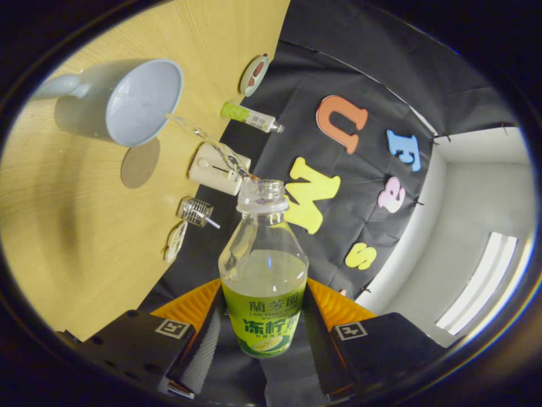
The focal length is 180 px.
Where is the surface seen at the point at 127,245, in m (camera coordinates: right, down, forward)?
(-0.363, 0.120, 0.340)

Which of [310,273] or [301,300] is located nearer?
[301,300]

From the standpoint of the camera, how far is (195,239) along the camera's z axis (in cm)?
82.6

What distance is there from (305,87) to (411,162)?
91.0 cm

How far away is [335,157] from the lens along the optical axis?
0.85 meters

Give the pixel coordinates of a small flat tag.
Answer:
(175, 242)

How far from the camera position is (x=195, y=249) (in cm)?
83.3

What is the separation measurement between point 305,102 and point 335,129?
0.701 feet

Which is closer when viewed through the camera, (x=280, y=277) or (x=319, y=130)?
(x=280, y=277)

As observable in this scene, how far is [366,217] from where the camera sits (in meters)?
0.99

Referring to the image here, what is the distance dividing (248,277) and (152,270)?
0.67 m

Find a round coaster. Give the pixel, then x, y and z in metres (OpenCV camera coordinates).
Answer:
(254, 74), at (-0.058, -0.563, 0.521)

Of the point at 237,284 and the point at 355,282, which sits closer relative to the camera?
the point at 237,284

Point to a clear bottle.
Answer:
(262, 265)

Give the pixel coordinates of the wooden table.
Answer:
(70, 238)

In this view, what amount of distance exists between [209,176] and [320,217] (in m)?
0.64

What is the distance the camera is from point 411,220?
1.13m

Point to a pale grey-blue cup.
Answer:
[135, 102]

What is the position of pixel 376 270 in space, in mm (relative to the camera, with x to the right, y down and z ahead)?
(822, 585, 1141)

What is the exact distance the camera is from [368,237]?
1.03 metres

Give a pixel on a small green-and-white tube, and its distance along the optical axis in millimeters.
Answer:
(251, 117), 492 millimeters

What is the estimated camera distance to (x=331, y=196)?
911mm

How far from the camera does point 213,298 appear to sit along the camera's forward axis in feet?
0.32
